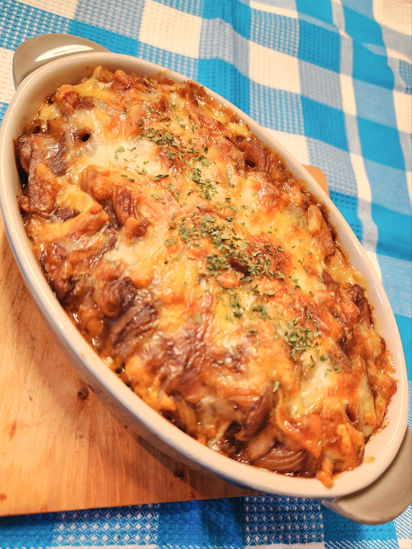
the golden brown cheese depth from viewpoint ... 24.1 cm
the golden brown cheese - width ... 11.3 cm
